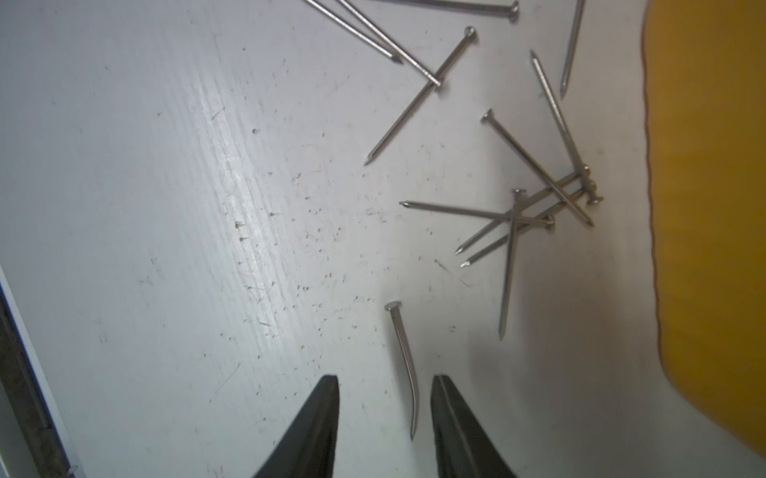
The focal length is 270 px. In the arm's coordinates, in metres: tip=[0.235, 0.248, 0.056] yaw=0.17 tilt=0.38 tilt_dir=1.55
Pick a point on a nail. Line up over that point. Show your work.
Nail: at (392, 306)
Where the gripper would land: (379, 333)
Offset right in the image ≈ 0.007 m
Offset up in the image ≈ 0.014 m
Image right, in the arm's axes = (cos(yaw), sin(yaw)) = (cos(0.17), sin(0.17)) = (0.986, 0.169)
Image up, in the arm's axes = (-sin(yaw), cos(yaw)) = (-0.169, 0.986)
Move = offset right × image right + offset up × image up = 0.007 × (0.986, 0.169) + 0.014 × (-0.169, 0.986) = (0.005, 0.015) m
Target = tip + move = (0.235, 0.248) + (0.005, 0.015) = (0.240, 0.263) m
Distance to move = √(0.005² + 0.015²) = 0.016 m
Lined up before moving (within 0.02 m)? 0.016 < 0.02, so yes
